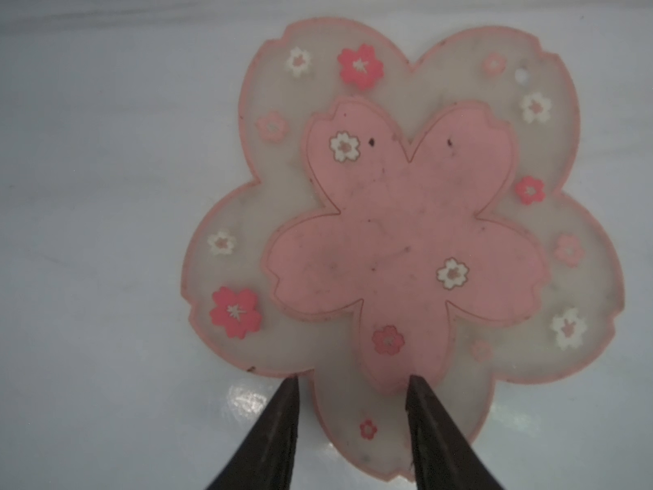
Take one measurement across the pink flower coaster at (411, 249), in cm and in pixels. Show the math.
Real span ≈ 15.2 cm
Edges: (345, 457), (489, 27)
Apparent span = √((489 − 345)² + (457 − 27)²) = 453 px
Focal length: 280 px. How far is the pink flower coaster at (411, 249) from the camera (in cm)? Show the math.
Depth = focal length × real span / apparent span = 280 × 15.2 / 453 = 9.4 cm
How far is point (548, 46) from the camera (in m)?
0.10
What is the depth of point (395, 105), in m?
0.10
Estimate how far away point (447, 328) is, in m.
0.10
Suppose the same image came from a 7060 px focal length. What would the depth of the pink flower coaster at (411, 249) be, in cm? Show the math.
Depth = focal length × real span / apparent span = 7060 × 15.2 / 453 = 236.9 cm
